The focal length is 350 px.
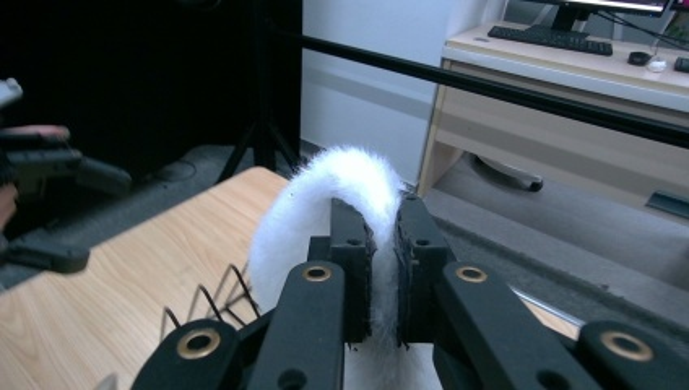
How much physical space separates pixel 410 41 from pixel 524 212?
942 mm

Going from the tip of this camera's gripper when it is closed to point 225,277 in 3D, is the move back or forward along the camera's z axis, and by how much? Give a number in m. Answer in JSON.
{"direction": "forward", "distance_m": 0.415}

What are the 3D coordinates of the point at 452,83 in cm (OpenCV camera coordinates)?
(31.9, -32.6, 103.4)

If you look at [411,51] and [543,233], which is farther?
[543,233]

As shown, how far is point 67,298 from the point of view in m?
0.483

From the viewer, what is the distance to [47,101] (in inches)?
46.39

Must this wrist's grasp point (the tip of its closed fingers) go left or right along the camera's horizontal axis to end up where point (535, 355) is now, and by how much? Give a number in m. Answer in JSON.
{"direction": "right", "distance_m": 0.018}

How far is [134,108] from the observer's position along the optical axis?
1443 mm

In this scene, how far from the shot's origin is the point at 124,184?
0.316m

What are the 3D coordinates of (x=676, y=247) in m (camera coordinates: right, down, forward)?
(1.418, 0.227, 1.496)

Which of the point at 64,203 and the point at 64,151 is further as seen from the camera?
the point at 64,203

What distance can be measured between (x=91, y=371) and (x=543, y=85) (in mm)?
1322

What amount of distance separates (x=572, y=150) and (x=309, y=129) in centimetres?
120.0

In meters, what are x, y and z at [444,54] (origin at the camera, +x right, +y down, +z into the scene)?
(0.365, -0.510, 1.279)

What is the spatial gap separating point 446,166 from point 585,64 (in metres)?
0.818

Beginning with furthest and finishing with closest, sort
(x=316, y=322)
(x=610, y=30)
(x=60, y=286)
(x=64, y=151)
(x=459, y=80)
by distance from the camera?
(x=610, y=30) → (x=459, y=80) → (x=60, y=286) → (x=64, y=151) → (x=316, y=322)

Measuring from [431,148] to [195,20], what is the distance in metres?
1.145

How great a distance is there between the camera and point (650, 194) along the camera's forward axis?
45.19 inches

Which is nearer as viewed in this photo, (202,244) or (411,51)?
(202,244)

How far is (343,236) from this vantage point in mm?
84

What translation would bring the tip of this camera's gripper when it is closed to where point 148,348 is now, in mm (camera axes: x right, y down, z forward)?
(-249, 183, 319)

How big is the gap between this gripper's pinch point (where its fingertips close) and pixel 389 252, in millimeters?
23

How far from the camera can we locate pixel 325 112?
1769 millimetres

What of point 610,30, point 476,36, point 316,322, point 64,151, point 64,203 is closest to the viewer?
point 316,322

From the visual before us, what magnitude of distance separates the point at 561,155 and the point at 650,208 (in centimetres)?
32.2

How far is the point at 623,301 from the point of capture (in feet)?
4.122

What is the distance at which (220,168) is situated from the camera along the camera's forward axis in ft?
6.072
